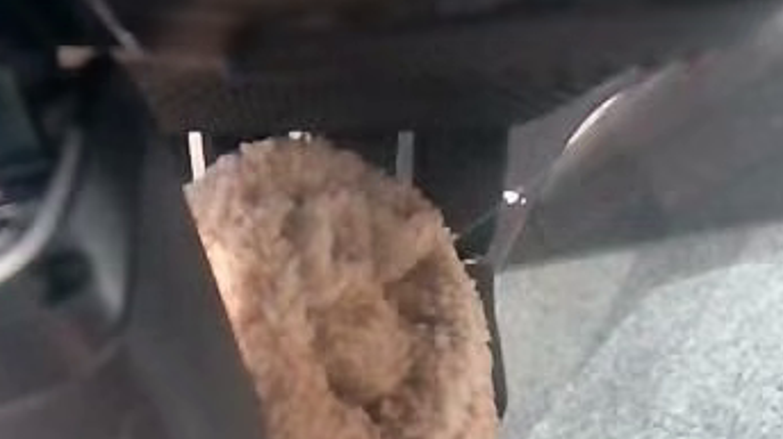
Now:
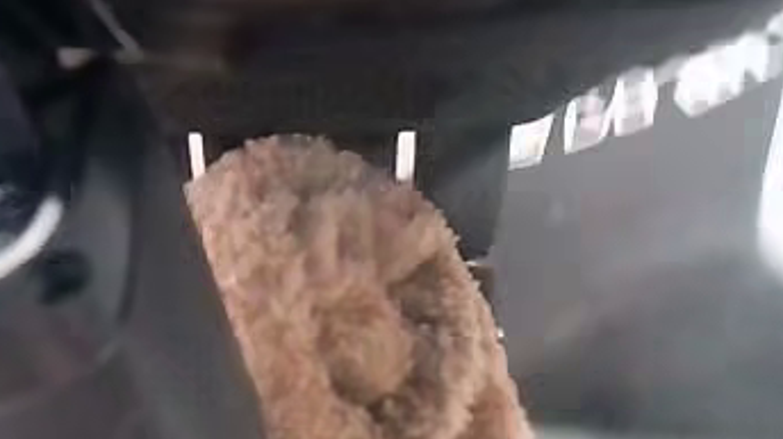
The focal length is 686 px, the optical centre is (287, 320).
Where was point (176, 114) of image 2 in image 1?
on the gripper
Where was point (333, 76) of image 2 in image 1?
on the gripper
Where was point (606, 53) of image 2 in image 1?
on the gripper
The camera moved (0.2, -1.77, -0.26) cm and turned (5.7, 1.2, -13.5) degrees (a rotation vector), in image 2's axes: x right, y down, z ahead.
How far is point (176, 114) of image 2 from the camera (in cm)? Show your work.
Same point in image 1: it moves with the camera, so can't triangulate
Depth by eye ≈ 7.6 cm
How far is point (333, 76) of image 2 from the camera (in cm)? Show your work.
Same point in image 1: it moves with the camera, so can't triangulate
Depth by eye ≈ 6.3 cm
